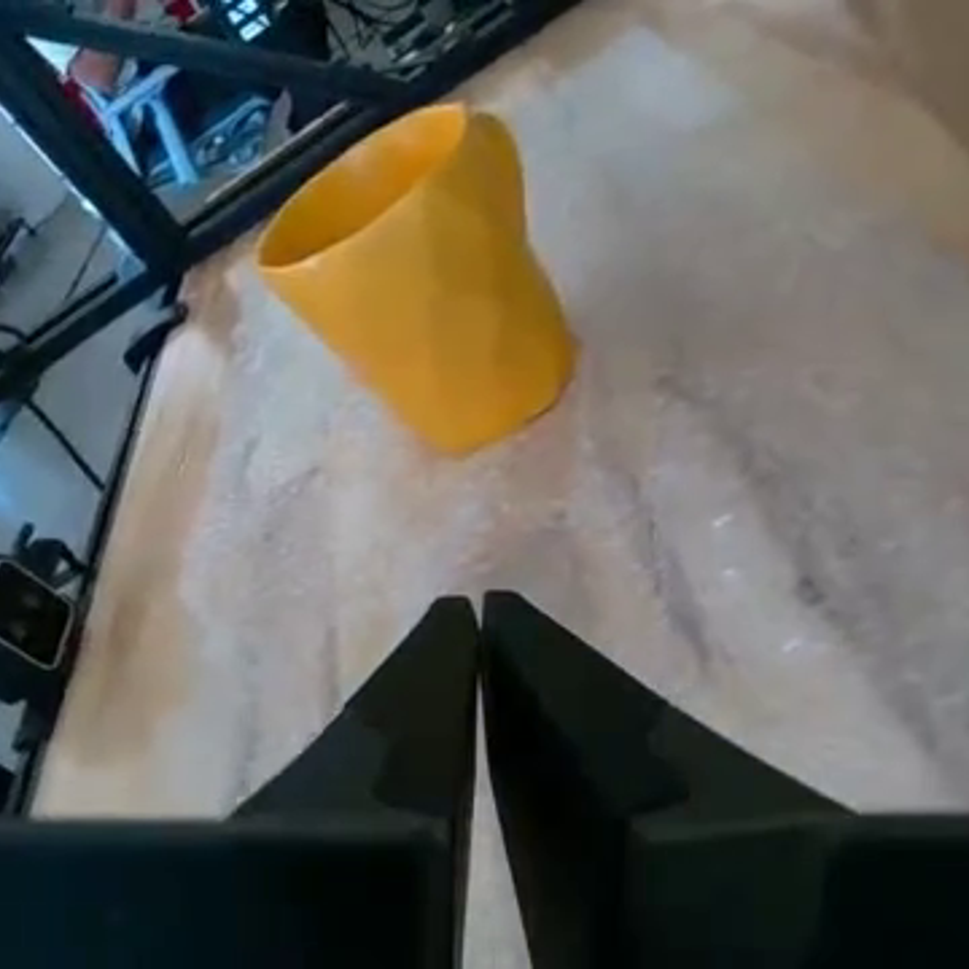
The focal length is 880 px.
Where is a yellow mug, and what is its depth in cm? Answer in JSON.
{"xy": [399, 265], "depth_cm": 27.7}
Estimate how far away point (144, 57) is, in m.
0.625
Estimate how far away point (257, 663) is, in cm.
31.8
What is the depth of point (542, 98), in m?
0.552
